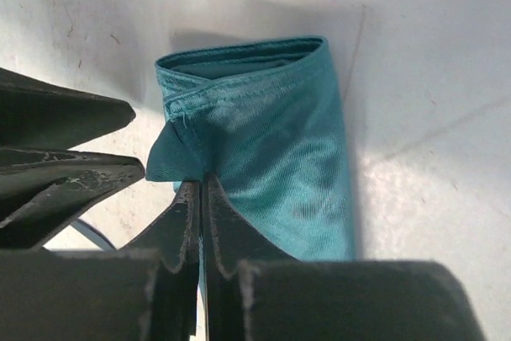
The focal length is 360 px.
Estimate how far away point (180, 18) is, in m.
0.165
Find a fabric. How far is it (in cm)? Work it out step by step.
Location: (253, 130)
Edges: (148, 166), (345, 146)
Apparent span = √((345 - 148)² + (166 - 146)²) = 198 px
Physical span ≈ 7.7 cm
Depth = focal length · physical span / apparent span = 360 · 7.7 / 198 = 14.0 cm
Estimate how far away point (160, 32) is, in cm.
17.4
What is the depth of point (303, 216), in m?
0.155
